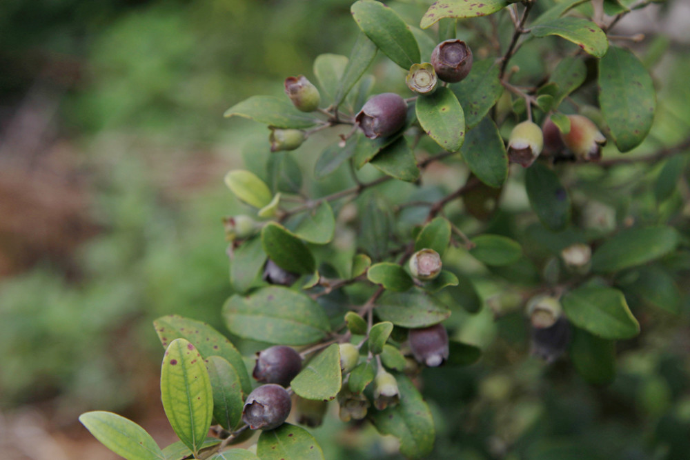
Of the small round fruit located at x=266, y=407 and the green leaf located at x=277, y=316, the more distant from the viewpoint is the green leaf.
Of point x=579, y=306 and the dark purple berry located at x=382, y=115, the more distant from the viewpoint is point x=579, y=306.
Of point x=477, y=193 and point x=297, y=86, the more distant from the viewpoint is point x=477, y=193.
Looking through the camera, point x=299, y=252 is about 196 millimetres away.
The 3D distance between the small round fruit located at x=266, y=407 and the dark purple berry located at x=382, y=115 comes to 68 millimetres.
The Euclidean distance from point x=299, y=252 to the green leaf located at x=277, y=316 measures 17 millimetres.
